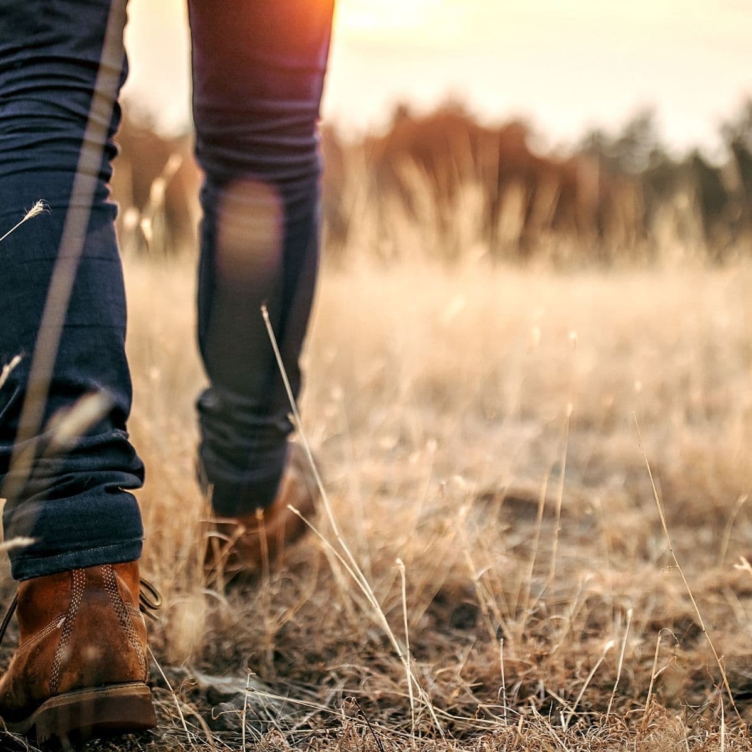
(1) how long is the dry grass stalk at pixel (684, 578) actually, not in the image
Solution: About 33.8 cm.
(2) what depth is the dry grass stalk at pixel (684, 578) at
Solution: About 130.8 cm.
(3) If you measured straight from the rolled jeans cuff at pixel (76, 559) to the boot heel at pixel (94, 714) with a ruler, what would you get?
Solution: About 14.7 cm.
